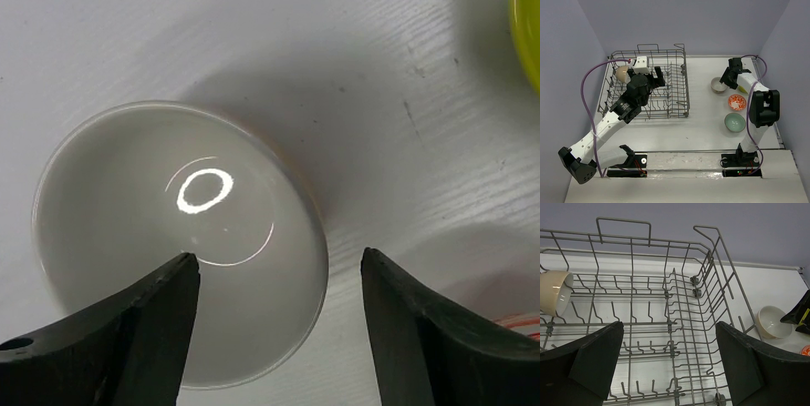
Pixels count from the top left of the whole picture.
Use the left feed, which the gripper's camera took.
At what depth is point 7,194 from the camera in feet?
0.771

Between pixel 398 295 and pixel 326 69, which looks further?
pixel 326 69

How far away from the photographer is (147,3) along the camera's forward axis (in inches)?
7.57

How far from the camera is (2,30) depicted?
0.209 m

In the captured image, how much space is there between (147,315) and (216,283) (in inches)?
4.57

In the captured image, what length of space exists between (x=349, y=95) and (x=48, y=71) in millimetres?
142

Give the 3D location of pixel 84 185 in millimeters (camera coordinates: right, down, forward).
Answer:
(-71, -7, 172)

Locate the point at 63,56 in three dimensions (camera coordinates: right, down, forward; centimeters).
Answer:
(-9.5, -6.7, 20.7)

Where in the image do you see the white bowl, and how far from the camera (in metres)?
(177, 233), 0.210 metres

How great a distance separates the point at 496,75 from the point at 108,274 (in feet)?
0.604

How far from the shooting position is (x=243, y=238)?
0.208 meters

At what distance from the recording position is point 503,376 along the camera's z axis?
1.96 inches

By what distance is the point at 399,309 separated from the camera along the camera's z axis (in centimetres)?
9.9

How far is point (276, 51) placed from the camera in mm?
188

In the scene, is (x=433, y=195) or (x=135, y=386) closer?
(x=135, y=386)

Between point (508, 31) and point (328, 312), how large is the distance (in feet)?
0.492

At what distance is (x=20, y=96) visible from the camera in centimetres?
21.7

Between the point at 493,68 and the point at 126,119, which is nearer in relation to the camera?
the point at 126,119
